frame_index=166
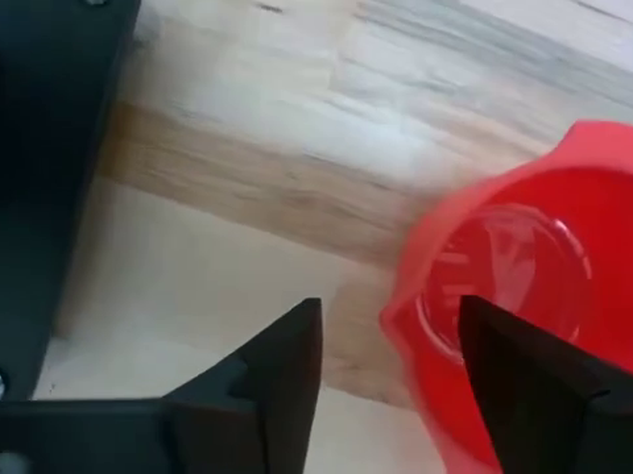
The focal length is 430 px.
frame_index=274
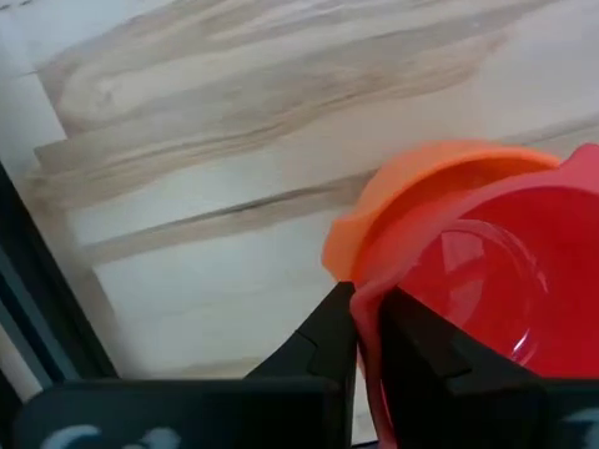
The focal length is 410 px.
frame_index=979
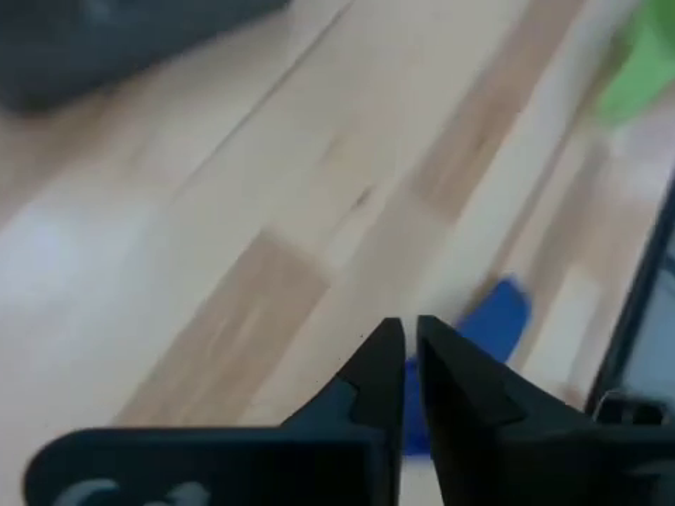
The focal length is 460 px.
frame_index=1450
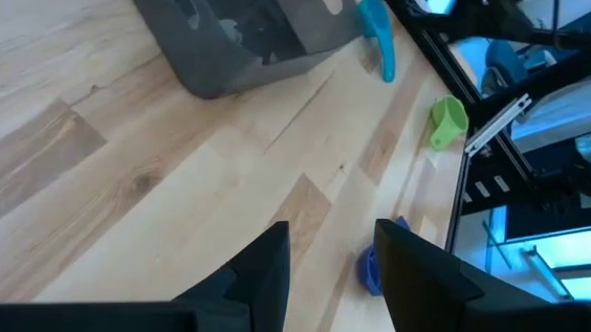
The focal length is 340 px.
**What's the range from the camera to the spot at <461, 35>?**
18.2 inches

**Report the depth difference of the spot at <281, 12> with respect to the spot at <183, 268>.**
7.3 inches

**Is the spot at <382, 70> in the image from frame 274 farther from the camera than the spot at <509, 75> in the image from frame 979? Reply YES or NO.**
NO

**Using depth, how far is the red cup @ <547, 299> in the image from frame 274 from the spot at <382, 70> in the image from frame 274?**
3.8 inches

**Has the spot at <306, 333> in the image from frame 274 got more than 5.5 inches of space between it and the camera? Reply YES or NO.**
NO

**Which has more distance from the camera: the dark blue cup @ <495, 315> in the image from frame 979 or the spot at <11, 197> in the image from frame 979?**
the dark blue cup @ <495, 315> in the image from frame 979

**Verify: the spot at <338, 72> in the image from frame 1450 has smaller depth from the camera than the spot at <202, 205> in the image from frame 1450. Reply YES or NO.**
NO

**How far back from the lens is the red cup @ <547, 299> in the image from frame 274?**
4.8 inches

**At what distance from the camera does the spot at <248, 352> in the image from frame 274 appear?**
7.7 inches

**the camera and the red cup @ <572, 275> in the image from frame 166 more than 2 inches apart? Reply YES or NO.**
YES

